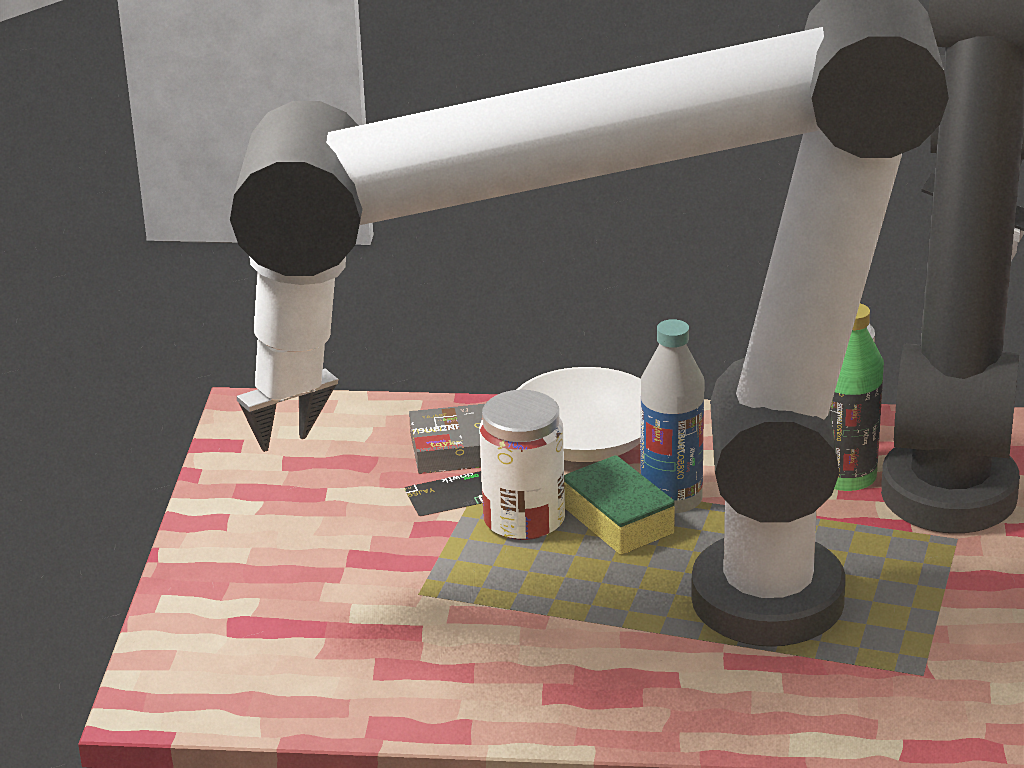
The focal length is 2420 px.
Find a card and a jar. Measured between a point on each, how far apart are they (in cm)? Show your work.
Card: at (446, 494), depth ≈ 238.5 cm
Jar: at (522, 464), depth ≈ 226.4 cm
Gap in the image plane ≈ 8.2 cm
Depth gap = 238.5 − 226.4 = 12.1 cm
Straight-line distance = √(gap in the image plane² + depth gap²) = √(8.2² + 12.1²) = 14.6 cm
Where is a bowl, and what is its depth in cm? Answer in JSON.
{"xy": [594, 410], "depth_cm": 249.7}
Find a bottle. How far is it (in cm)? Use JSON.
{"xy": [673, 418], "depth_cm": 229.0}
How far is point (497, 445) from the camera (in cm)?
226.2
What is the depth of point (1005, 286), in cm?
225.1
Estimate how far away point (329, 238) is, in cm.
197.4
